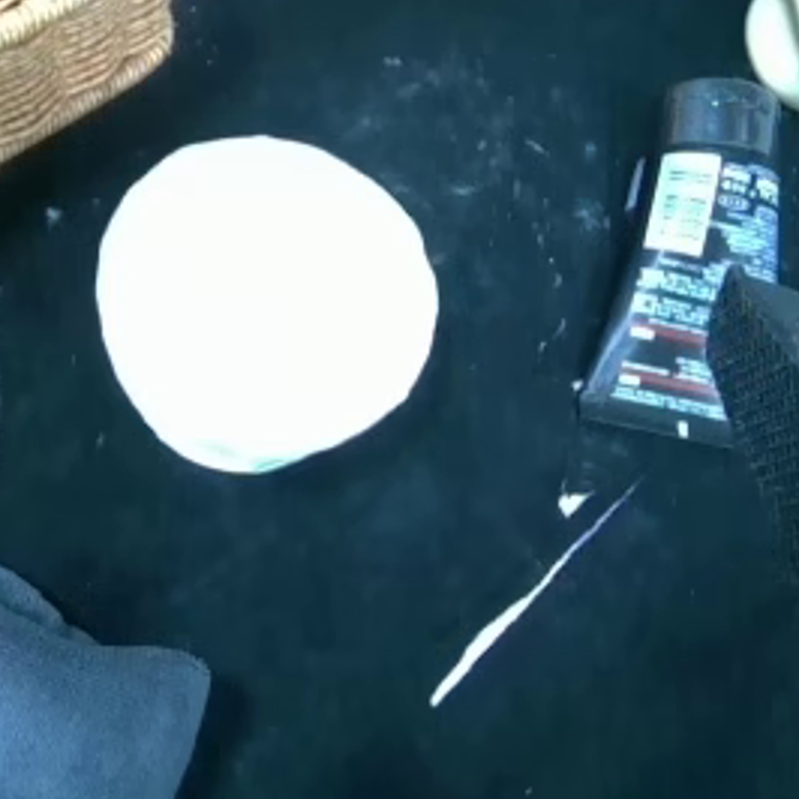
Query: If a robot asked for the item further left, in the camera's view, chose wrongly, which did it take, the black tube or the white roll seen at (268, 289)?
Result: The black tube.
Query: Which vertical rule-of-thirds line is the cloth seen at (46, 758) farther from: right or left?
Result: Right.
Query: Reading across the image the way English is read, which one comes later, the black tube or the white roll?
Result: The black tube.
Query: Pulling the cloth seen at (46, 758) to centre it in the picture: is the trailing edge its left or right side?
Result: Left.
